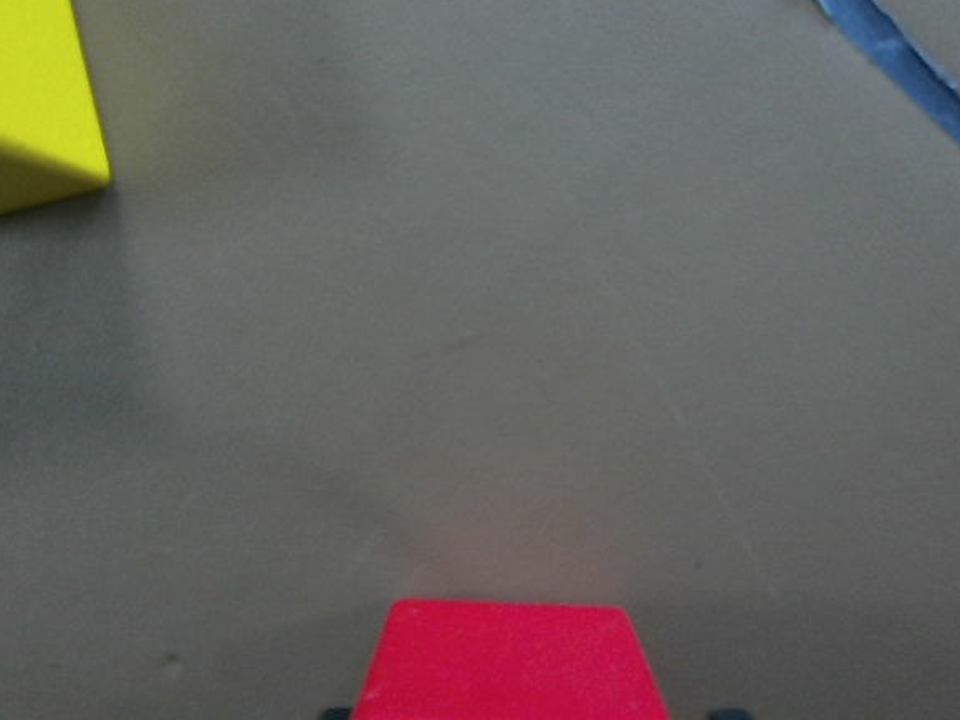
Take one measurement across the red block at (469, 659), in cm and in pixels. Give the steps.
Physical size ≈ 4.8 cm
Edge pixels: (373, 659), (644, 659)
Apparent size = 644 - 373 = 271 px
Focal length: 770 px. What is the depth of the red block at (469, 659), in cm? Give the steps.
Depth = focal length × physical size / apparent size = 770 × 4.8 / 271 = 13.6 cm
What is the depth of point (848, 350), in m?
0.158
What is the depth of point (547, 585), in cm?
16.1
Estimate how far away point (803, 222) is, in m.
0.158
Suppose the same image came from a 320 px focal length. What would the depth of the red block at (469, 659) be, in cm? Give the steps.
Depth = focal length × physical size / apparent size = 320 × 4.8 / 271 = 5.7 cm
